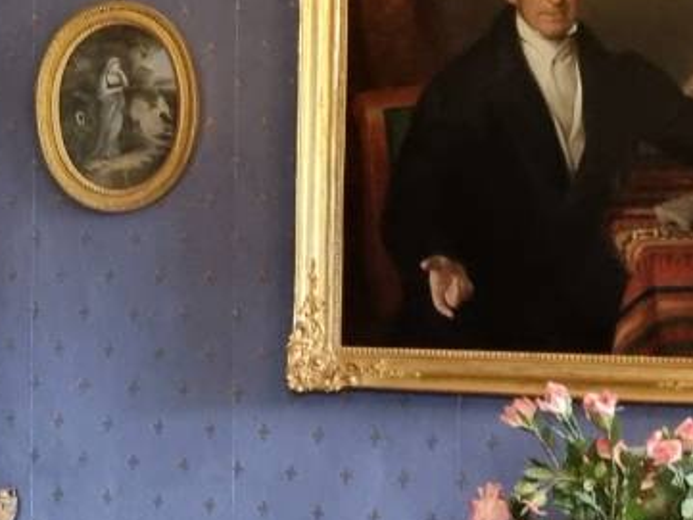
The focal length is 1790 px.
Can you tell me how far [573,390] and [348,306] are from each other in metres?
0.62

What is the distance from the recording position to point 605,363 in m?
4.24

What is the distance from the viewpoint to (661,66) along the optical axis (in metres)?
4.21

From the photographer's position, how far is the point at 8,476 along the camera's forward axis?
4984mm

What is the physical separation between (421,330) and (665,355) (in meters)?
0.62

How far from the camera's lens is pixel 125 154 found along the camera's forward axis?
190 inches

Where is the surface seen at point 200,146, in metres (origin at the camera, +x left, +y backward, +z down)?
(0.39, -4.74, -0.30)

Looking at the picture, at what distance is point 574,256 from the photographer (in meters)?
4.29

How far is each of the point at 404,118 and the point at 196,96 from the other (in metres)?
0.59

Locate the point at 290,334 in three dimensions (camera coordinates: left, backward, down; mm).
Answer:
(142, -4575, 191)

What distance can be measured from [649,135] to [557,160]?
0.77 ft

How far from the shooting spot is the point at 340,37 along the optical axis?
454 cm

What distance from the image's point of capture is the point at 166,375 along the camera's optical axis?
15.7ft

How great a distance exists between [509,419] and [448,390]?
1145 millimetres

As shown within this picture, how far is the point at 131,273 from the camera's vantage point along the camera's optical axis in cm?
483

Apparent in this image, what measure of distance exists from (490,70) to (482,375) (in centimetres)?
75

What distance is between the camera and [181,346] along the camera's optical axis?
187 inches

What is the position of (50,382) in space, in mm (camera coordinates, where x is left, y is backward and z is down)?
(811, -4938, 337)
